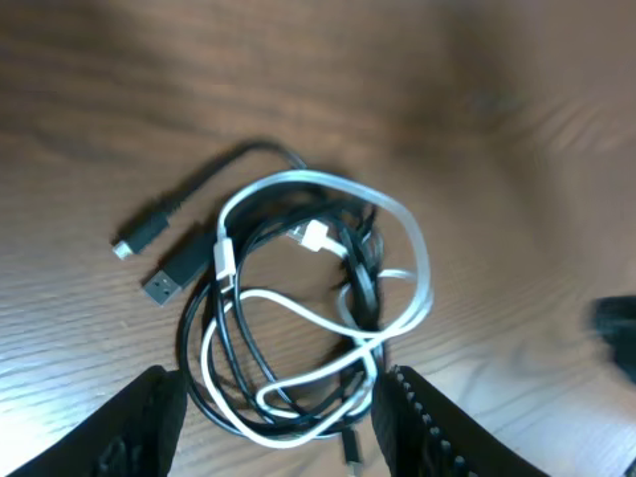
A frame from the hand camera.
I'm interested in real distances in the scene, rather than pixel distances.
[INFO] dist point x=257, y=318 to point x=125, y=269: 0.08 metres
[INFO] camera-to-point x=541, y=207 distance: 0.45 metres
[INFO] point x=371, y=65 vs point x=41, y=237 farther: Point x=371, y=65
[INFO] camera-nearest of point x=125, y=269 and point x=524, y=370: Point x=125, y=269
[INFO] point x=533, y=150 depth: 0.44 metres
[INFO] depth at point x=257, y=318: 0.23 metres
